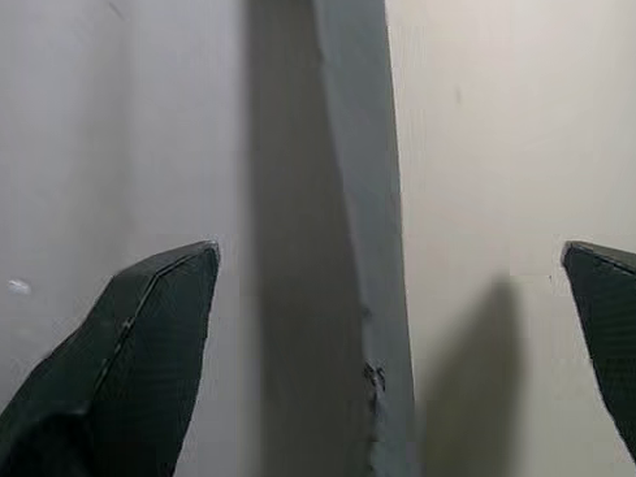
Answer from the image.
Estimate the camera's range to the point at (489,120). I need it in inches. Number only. 4.8
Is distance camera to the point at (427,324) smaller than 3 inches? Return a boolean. False
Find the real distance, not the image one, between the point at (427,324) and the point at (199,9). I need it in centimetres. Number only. 9.8
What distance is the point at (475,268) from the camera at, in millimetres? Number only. 115
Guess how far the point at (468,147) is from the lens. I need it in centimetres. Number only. 12.1
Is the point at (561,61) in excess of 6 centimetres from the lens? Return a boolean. True
